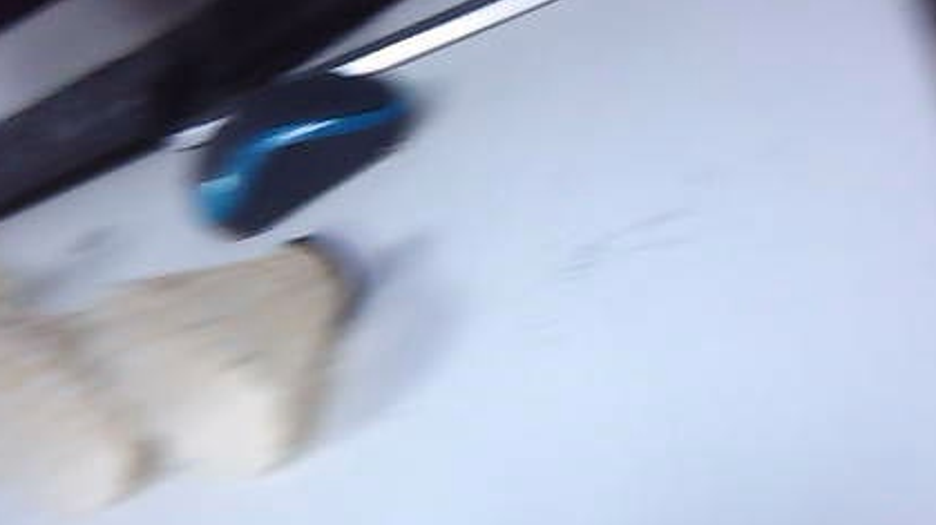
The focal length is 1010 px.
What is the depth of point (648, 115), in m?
0.321
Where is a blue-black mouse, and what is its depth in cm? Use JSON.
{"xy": [302, 132], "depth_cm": 38.3}
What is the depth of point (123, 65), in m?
0.606
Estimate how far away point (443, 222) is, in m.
0.335
